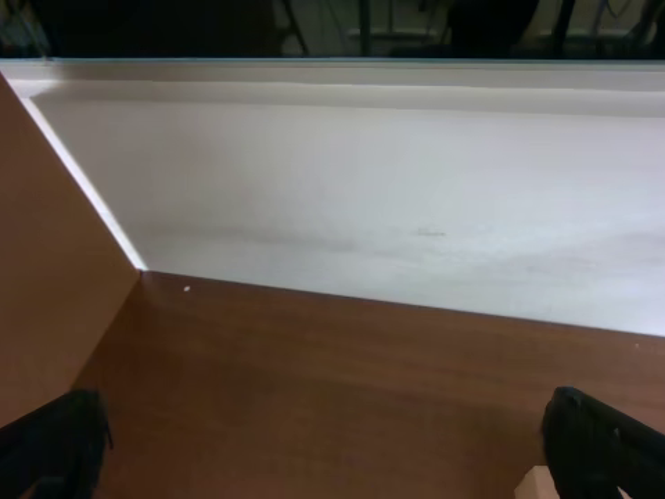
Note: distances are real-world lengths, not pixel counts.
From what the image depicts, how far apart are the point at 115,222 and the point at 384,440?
0.557m

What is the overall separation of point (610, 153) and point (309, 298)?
487 millimetres

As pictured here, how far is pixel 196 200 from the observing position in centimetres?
67.1

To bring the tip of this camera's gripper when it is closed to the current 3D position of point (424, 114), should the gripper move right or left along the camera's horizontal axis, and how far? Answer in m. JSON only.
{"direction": "right", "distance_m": 0.100}

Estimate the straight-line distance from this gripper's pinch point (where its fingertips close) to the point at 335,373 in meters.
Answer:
0.599

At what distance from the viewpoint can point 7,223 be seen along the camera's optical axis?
1.916 ft

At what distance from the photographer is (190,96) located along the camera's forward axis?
20.99 inches

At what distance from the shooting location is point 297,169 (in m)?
0.580

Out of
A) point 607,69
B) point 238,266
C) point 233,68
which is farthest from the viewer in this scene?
point 238,266

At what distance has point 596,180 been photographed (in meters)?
0.495

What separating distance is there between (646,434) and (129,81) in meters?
0.601

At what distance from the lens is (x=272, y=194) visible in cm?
62.6

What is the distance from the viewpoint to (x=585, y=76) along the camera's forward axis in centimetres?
43.5

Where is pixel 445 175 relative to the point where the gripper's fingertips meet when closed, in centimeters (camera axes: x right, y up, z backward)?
(13.5, 12.2, -43.9)

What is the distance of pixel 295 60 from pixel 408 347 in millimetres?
438

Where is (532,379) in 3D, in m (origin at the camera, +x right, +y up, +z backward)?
(0.285, -0.184, -0.638)

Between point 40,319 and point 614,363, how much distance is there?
829 millimetres

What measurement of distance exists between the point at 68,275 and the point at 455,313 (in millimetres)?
610

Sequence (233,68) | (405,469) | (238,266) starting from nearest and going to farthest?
(233,68), (405,469), (238,266)

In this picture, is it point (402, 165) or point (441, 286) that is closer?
point (402, 165)

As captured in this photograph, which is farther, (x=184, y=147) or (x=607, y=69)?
(x=184, y=147)

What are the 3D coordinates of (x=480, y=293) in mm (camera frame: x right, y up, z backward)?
(225, -66, -686)

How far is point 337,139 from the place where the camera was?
1.741 ft

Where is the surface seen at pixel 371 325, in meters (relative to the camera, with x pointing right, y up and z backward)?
(0.063, -0.121, -0.725)

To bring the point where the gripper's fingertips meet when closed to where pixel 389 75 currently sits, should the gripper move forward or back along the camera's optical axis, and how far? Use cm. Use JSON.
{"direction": "forward", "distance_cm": 38.2}

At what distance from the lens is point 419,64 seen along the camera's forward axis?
1.570 feet

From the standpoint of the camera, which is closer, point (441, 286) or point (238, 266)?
point (441, 286)
